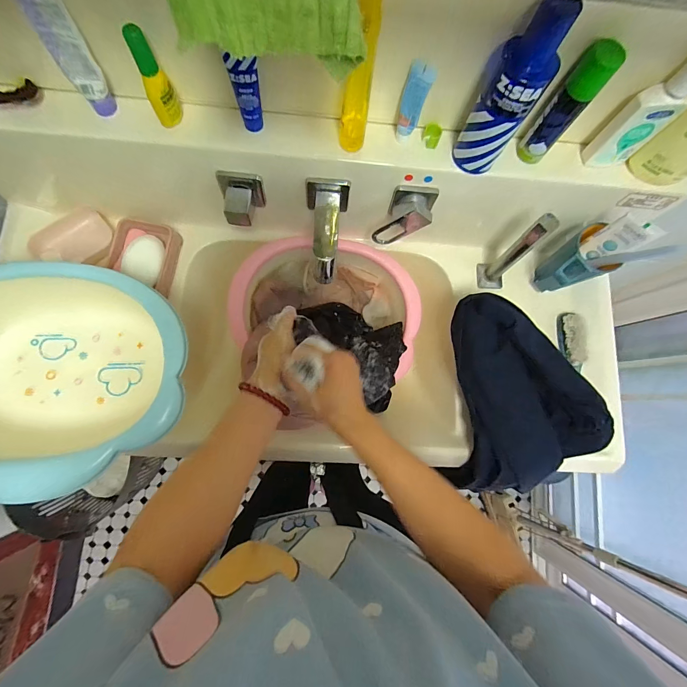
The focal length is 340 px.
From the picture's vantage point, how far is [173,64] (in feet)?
1.262

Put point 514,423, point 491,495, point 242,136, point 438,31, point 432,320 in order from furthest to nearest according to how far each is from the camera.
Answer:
point 491,495 → point 432,320 → point 514,423 → point 242,136 → point 438,31

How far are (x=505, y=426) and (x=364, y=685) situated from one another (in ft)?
1.289

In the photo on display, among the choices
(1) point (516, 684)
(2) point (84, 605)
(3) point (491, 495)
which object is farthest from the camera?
(3) point (491, 495)

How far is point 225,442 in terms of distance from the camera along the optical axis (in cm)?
34.0

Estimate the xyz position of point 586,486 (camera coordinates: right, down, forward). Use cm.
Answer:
(79.4, 46.6, 111.0)

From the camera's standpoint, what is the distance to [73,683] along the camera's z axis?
0.184 m

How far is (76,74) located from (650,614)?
5.302 feet

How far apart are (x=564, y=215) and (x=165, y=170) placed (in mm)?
640

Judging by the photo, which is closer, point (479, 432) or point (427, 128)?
point (427, 128)

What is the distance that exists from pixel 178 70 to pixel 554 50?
1.283 feet

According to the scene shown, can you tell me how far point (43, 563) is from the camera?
1113 mm

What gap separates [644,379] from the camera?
1099mm

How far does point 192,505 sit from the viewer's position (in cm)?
31.0

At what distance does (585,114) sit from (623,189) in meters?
0.113

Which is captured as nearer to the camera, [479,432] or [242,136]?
[242,136]

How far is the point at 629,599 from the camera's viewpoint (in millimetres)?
980

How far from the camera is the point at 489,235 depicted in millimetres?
600

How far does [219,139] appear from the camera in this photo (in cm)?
44.6

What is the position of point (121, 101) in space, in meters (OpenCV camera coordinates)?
(-0.271, -0.294, 0.414)

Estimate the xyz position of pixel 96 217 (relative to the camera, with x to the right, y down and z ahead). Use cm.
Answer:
(-39.8, -20.4, 54.8)

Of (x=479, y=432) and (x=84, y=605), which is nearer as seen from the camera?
(x=84, y=605)

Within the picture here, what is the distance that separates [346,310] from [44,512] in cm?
114.6
